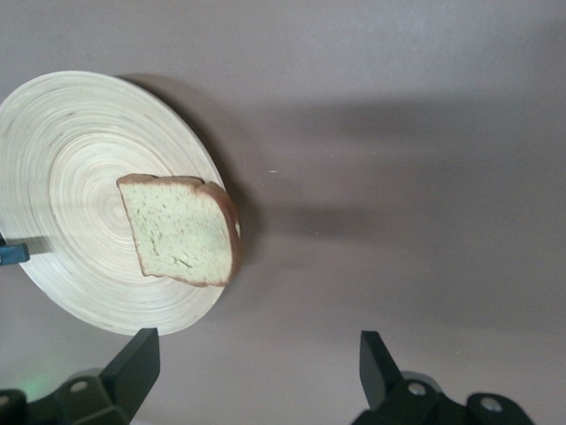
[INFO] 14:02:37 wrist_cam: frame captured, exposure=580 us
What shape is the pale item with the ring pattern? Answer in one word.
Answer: Round
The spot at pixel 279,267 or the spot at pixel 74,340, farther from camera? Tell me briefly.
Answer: The spot at pixel 74,340 is further.
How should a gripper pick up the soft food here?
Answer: Grip it gently by the crust so that it isn't squashed or torn.
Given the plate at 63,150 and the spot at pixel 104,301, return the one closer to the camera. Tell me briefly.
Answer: Going with the plate at 63,150.
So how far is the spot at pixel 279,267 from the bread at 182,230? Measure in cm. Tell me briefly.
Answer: Roughly 11.2cm in a straight line.
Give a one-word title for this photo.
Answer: Breakfast
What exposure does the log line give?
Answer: The log line gives an exposure of 580 us.
